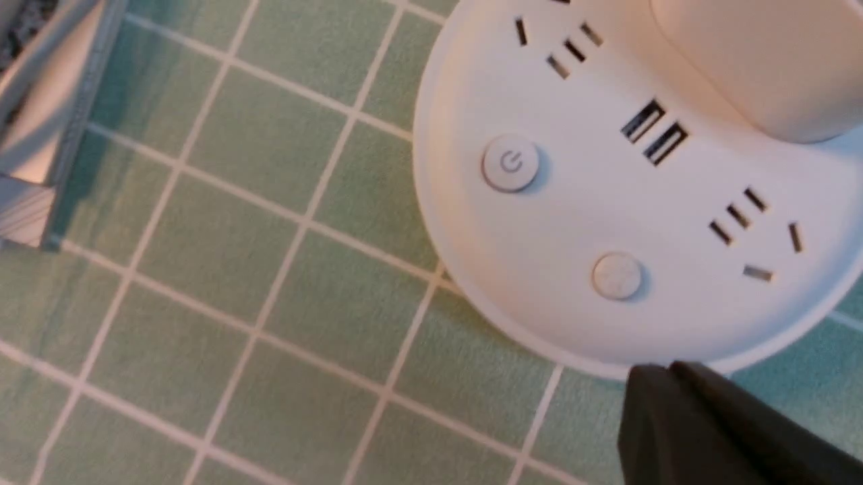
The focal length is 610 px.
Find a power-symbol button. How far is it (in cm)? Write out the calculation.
Pixel: (510, 160)
Edge pixels: (482, 163), (539, 163)
Span in pixels = 539 - 482 = 57 px
Real span ≈ 1.5 cm
Depth = focal length * real span / span in pixels = 610 * 1.5 / 57 = 16.1 cm
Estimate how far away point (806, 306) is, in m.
0.164
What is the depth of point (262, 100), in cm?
20.5
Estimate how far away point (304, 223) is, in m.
0.202
